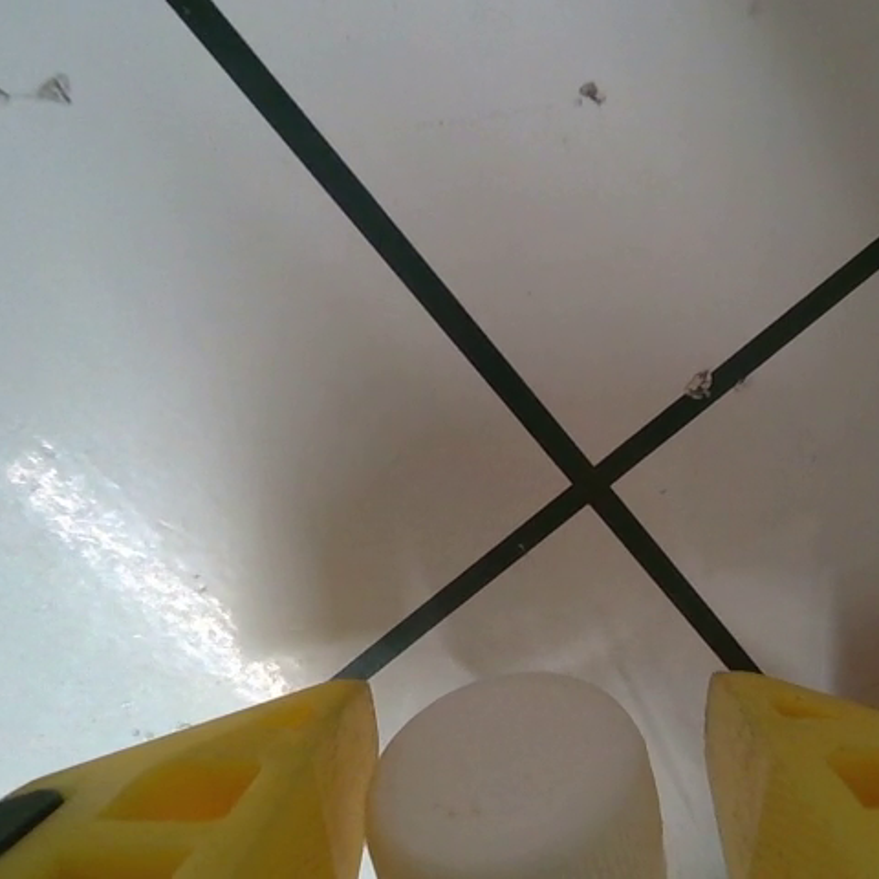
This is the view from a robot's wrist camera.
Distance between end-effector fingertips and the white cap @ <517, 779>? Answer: 18 millimeters
